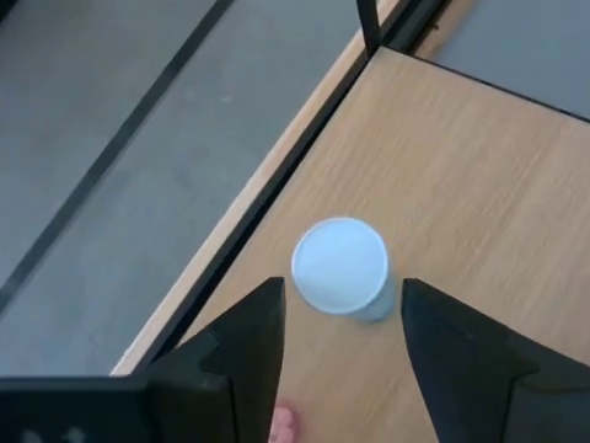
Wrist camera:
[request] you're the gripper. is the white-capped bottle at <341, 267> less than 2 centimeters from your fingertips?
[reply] yes
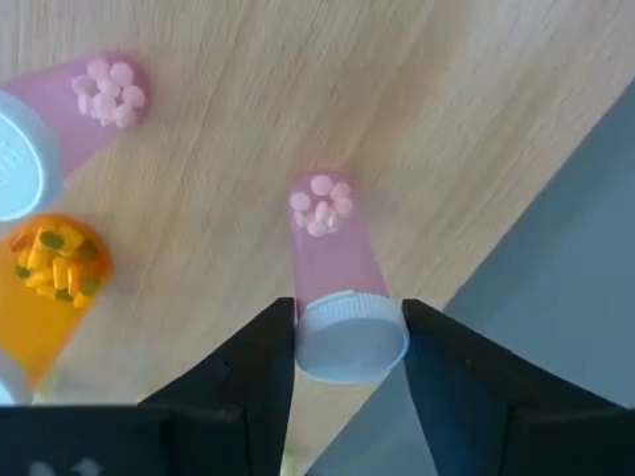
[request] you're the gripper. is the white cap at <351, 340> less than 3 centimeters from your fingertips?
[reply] yes
